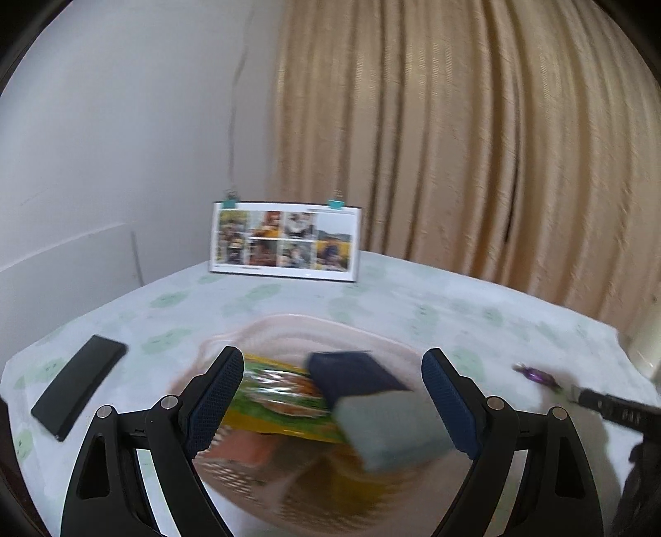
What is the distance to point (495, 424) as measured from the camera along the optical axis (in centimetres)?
5.6

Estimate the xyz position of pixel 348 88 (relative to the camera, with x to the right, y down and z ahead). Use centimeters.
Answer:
(7.1, -76.0, 79.9)

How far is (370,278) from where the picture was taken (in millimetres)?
504

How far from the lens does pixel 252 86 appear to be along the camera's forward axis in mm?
865

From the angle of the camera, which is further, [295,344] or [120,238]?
[120,238]

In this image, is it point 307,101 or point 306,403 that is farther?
point 307,101

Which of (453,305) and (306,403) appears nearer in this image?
(306,403)

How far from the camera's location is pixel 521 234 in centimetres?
72.4

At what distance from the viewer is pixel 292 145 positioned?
104.4cm

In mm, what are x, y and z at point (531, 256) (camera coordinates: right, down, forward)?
(692, -81, 677)

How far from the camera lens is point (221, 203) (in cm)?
45.5

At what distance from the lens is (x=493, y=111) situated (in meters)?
0.587

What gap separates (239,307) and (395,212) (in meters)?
0.717

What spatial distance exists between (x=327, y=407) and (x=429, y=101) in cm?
94.2

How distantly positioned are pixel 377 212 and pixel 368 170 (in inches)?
6.55

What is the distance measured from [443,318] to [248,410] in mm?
345

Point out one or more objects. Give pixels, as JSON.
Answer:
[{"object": "basket", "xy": [288, 325]}]

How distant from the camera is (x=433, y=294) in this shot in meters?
0.461
